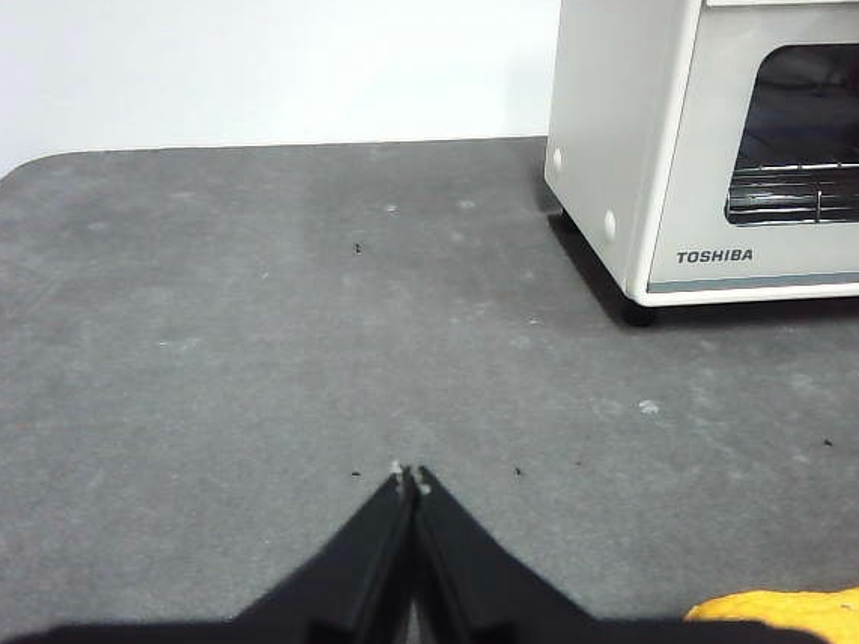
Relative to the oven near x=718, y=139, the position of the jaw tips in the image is lower.
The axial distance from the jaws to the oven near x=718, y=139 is 9.4 inches.
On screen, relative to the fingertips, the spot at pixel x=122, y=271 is higher.
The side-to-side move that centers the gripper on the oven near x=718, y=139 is 5.7 inches right.
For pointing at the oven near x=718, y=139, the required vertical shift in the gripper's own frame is up.
